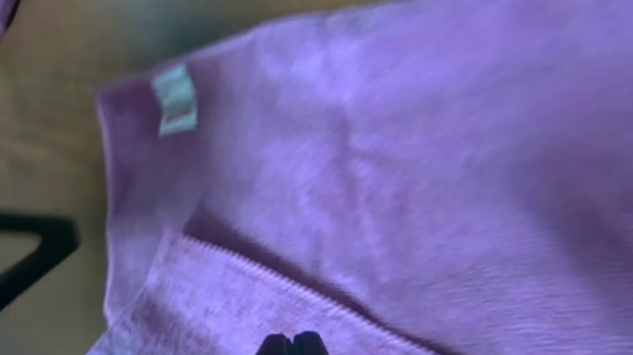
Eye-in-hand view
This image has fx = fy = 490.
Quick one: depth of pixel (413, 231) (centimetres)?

19.7

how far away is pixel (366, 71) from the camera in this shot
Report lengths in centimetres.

22.3

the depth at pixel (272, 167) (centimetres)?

23.3

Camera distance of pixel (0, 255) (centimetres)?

31.2

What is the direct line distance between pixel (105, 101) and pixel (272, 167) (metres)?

0.122

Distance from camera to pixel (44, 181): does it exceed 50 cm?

no

